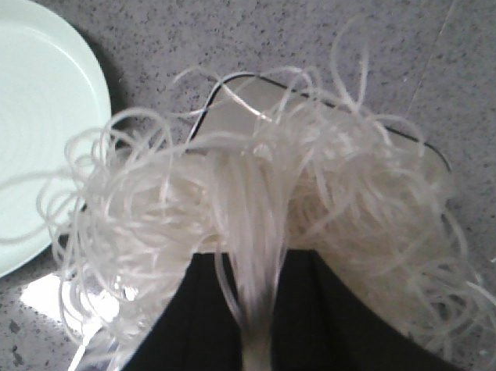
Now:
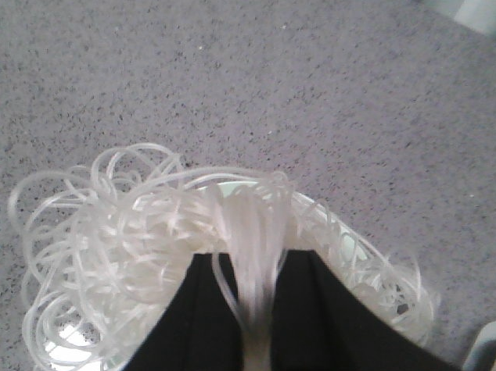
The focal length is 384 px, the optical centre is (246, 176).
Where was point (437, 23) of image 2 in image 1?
out of view
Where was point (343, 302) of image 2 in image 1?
on the gripper
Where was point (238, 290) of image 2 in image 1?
moved
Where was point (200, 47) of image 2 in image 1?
out of view
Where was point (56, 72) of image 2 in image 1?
out of view
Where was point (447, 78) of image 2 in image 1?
out of view
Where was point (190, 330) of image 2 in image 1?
on the gripper
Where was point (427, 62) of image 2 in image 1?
out of view
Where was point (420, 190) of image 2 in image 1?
out of view
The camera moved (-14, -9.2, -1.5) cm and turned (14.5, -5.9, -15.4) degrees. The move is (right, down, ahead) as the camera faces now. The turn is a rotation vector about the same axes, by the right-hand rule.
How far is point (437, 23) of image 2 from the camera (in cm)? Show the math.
In image 1: out of view, so can't triangulate
Depth by eye: about 43.8 cm
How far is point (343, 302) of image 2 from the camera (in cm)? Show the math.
In image 1: it moves with the camera, so can't triangulate
Depth by eye: about 8.7 cm
